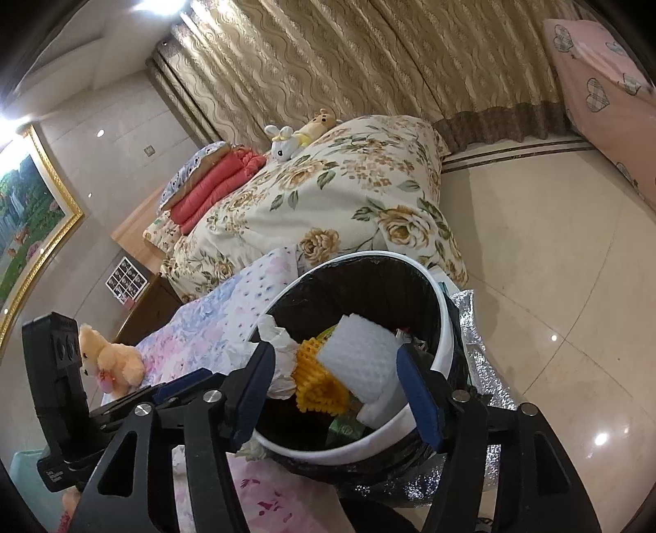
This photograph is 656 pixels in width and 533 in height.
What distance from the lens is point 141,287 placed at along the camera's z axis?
1246 millimetres

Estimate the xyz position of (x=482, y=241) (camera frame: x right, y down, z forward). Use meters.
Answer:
(0.565, -0.153, 0.831)

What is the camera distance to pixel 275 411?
21.4 centimetres

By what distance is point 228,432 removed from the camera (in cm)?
7.0

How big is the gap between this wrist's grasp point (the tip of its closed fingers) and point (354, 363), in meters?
0.06

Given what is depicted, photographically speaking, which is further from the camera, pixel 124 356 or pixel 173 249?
pixel 173 249

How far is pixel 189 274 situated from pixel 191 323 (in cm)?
89.5

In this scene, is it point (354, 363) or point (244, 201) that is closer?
point (354, 363)

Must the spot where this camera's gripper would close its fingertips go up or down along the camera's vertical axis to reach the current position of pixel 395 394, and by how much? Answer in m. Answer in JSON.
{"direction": "down", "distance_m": 0.050}

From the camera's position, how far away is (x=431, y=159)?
3.182ft

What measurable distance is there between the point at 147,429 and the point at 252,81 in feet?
6.76

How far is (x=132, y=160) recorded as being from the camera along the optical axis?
4.463ft

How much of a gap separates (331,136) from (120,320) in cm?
160.9

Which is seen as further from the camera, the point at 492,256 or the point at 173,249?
the point at 173,249

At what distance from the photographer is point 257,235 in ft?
2.80

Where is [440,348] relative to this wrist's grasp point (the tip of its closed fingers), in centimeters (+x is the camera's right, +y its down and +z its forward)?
(6.5, 0.5, 1.4)

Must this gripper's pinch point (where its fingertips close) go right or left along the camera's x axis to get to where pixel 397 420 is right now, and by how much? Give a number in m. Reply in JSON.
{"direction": "right", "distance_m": 0.035}

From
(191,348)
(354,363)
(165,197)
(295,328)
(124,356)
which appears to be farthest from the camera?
(165,197)

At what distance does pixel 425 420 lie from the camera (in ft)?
0.25

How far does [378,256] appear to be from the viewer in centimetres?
24.4

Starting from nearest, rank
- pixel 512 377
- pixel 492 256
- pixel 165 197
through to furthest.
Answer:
pixel 512 377 < pixel 492 256 < pixel 165 197

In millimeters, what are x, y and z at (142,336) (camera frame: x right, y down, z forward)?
(-1099, 314, 1123)

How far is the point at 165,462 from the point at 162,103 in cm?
275.9

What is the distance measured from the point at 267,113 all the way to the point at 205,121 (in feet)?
2.07

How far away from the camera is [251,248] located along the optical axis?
0.90m

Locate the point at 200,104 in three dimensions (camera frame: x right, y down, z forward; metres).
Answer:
(-1.129, -1.499, 1.524)

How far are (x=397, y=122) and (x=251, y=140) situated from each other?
1.28m
